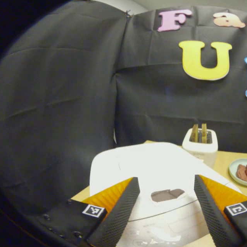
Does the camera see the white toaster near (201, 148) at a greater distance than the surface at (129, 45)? no
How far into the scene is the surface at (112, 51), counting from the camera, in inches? ~32.7in
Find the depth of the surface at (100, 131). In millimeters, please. ~907mm
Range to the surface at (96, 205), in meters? ~0.086m
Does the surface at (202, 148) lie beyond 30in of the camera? no
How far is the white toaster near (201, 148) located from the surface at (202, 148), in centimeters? ~0.5cm
